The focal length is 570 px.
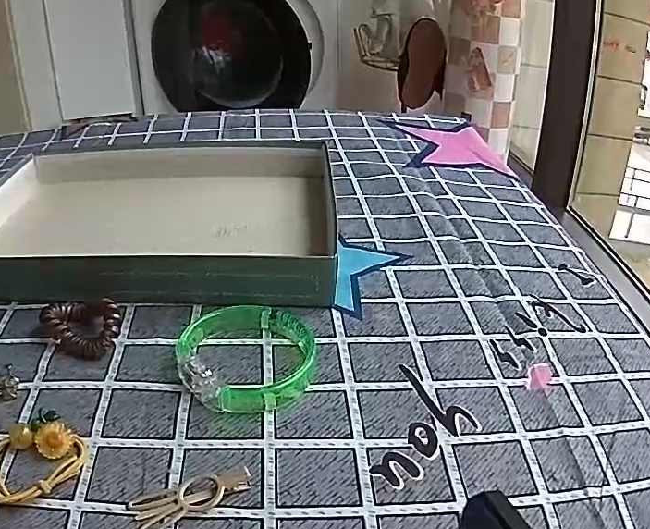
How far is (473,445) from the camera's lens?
0.262 meters

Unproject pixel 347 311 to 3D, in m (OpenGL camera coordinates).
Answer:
(0.014, -0.028, -0.351)

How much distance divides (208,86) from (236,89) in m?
0.088

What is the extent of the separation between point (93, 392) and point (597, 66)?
4.404 ft

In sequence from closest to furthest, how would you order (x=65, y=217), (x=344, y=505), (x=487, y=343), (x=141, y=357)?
(x=344, y=505), (x=141, y=357), (x=487, y=343), (x=65, y=217)

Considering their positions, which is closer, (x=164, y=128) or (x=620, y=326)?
(x=620, y=326)

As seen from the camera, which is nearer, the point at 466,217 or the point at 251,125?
the point at 466,217

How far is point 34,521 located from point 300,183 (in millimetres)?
368

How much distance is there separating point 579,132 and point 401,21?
538mm

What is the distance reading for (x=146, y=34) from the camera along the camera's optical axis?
149.2 centimetres

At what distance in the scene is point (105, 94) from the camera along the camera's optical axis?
1.584m

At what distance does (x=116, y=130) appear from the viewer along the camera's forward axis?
646 millimetres

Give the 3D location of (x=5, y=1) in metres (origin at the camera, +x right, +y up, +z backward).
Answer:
(-0.724, 0.666, -1.109)

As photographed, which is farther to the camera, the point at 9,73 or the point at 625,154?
the point at 625,154

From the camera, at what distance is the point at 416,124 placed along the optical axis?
2.256 feet

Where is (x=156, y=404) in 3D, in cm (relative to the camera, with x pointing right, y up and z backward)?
(-8.4, -7.0, -27.2)

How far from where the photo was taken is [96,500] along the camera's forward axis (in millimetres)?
218

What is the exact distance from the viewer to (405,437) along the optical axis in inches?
10.41

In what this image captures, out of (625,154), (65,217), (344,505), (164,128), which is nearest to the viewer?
(344,505)

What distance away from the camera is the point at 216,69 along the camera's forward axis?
1502 mm

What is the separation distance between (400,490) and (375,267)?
18.5cm

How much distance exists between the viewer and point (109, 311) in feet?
1.003

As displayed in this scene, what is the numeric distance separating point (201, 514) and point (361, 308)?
0.565ft
